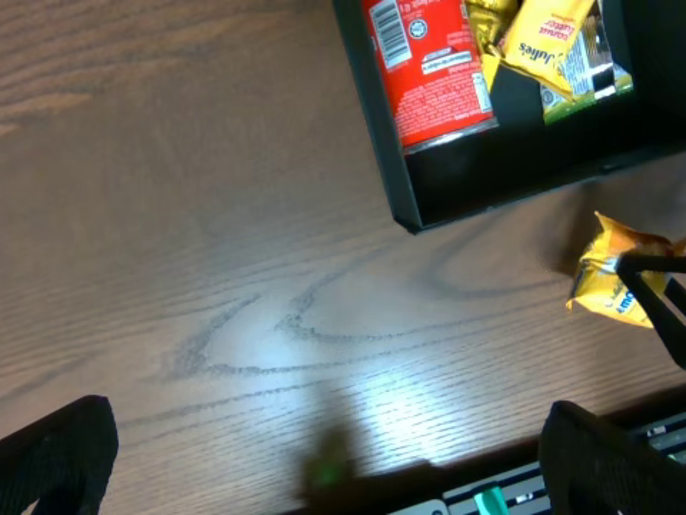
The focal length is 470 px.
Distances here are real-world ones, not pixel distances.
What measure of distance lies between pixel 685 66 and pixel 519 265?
164 mm

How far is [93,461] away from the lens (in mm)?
86

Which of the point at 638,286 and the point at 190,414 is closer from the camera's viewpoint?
the point at 638,286

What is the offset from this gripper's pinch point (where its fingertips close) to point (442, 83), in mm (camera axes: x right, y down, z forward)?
(63, -136, 179)

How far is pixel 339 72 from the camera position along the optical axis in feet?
1.108

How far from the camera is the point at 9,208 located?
345mm

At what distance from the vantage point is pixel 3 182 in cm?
34.1

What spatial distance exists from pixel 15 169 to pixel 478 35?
345 mm

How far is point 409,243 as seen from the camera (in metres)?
0.364

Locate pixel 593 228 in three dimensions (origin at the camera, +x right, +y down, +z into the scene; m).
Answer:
(0.195, -0.023, 0.367)

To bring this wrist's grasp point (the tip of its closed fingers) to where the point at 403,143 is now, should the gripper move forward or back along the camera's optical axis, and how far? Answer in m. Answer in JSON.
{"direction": "forward", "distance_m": 0.196}

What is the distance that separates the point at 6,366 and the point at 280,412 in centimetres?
22.8

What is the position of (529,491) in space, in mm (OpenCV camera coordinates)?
(152, 191, 382)

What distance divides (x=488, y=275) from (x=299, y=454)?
21.6cm

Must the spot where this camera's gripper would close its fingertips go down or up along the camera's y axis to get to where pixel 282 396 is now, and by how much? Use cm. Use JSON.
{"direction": "down", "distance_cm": 8.1}

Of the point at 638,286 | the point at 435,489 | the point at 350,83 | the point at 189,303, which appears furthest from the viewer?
the point at 435,489

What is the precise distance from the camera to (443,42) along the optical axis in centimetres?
27.1

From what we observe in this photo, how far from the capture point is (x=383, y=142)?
306mm

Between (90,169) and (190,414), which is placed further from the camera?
(190,414)

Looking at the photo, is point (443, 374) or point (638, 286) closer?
point (638, 286)

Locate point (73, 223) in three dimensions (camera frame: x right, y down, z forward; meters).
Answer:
(-0.208, -0.026, 0.349)

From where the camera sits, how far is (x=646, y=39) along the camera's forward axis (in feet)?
1.041

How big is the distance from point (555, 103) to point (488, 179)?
69mm

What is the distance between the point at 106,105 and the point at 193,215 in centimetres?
10.2

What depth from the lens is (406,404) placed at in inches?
15.28

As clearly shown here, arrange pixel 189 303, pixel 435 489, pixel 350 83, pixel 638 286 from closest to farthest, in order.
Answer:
pixel 638 286
pixel 350 83
pixel 189 303
pixel 435 489

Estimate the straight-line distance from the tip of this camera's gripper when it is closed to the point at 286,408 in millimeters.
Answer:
306
